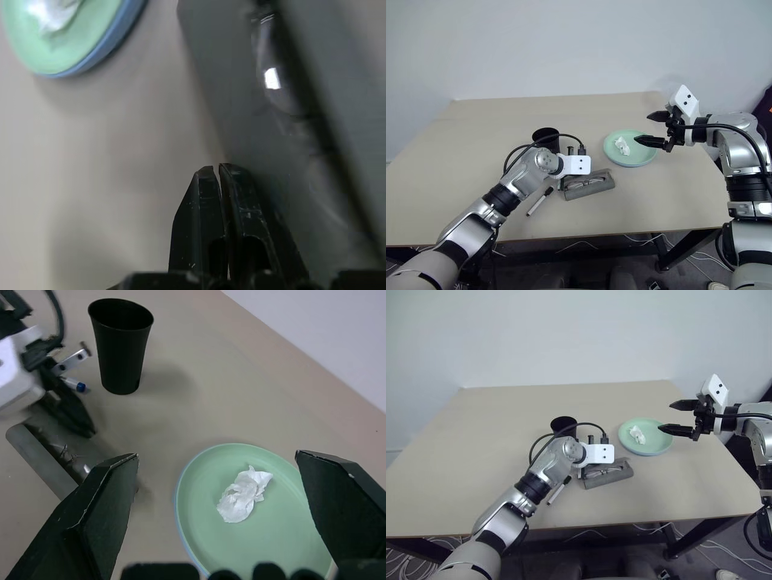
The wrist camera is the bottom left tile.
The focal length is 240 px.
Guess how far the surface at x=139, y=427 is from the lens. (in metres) approximately 0.336 metres
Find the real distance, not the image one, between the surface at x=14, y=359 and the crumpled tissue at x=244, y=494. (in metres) approximately 0.260 metres
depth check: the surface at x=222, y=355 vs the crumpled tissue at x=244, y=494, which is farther the surface at x=222, y=355
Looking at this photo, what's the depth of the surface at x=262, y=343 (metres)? approximately 0.582 metres
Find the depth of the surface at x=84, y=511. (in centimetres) approximately 6.2 centimetres
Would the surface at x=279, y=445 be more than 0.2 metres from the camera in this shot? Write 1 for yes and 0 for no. 1
